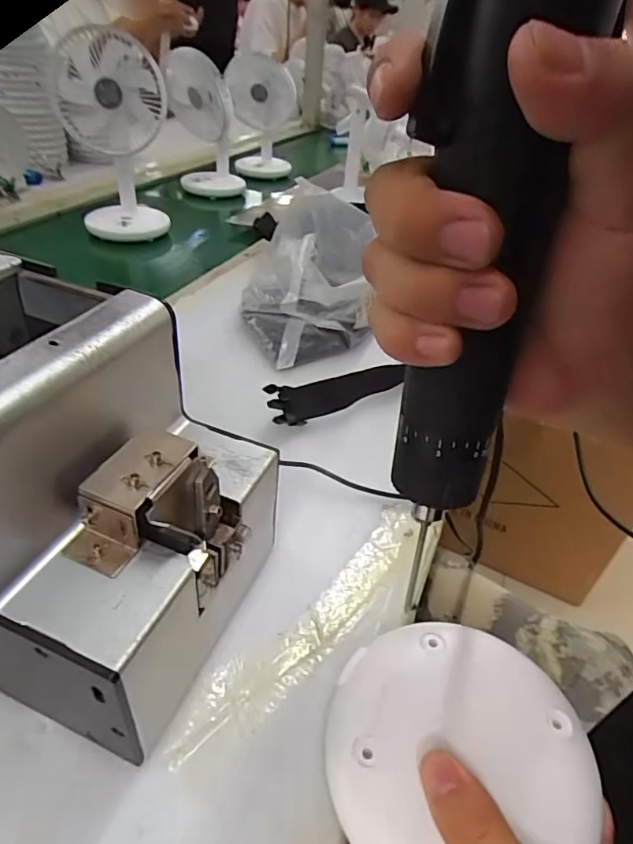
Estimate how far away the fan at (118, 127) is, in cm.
67.4
